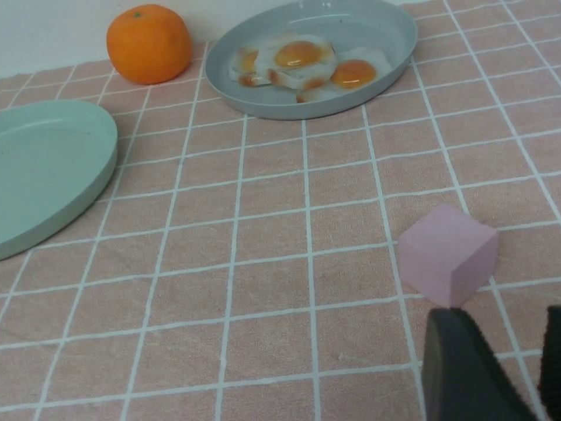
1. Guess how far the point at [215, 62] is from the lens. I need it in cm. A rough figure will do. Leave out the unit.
49
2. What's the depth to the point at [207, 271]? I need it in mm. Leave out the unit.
323
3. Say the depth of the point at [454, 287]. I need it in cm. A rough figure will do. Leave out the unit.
25
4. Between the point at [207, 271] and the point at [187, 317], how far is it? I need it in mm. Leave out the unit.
33
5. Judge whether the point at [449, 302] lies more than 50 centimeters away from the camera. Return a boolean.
false
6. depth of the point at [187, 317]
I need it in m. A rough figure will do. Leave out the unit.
0.30
